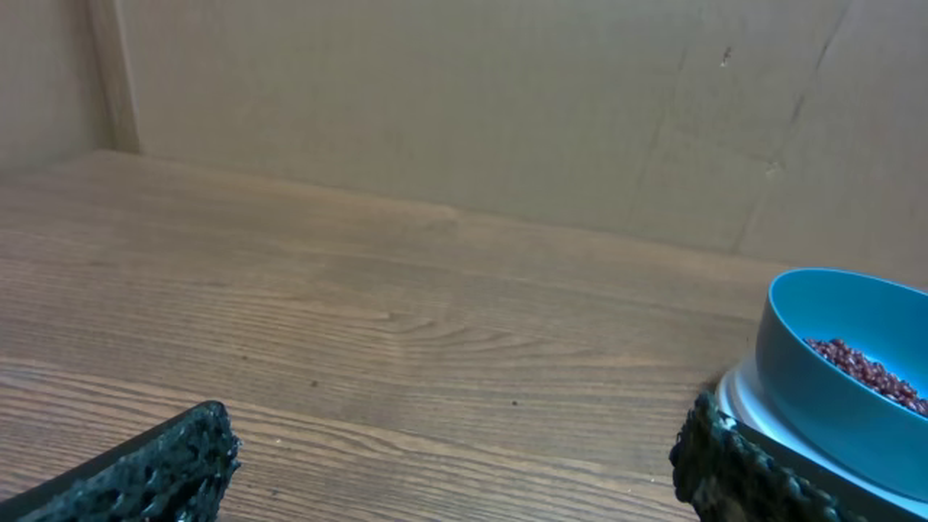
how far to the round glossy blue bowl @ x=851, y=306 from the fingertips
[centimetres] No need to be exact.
39 centimetres
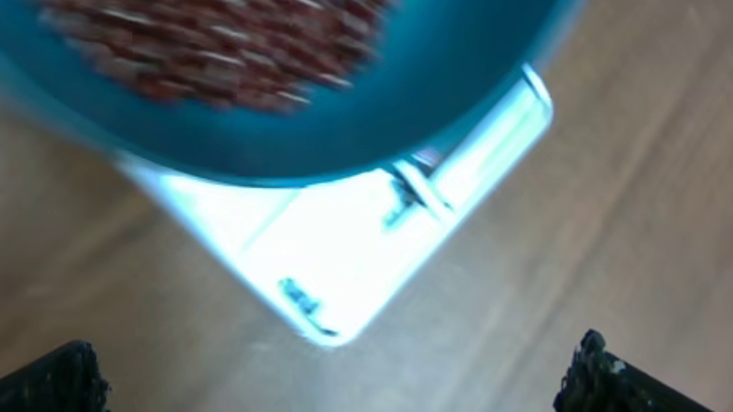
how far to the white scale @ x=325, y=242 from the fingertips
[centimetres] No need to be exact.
11 centimetres
